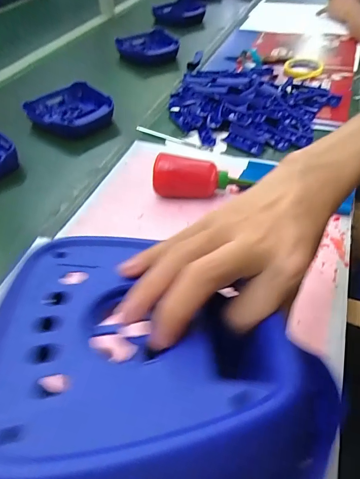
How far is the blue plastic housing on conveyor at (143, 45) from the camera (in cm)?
96.7
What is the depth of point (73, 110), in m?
0.708
